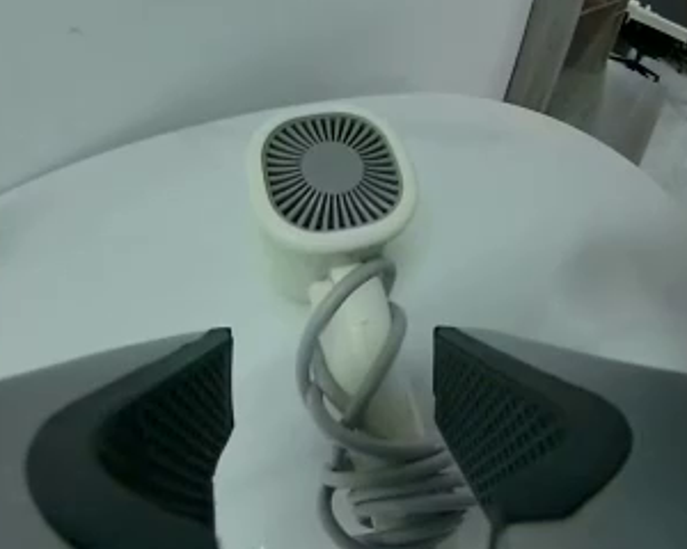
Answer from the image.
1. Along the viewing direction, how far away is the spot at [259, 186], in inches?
roughly 5.1 in
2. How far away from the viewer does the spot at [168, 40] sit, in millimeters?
roughly 269 mm
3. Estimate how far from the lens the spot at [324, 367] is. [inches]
roughly 5.9 in
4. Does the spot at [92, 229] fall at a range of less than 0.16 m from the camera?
no
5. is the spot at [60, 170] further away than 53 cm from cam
no
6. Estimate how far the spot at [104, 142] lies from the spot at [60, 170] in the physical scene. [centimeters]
roughly 5.5 cm
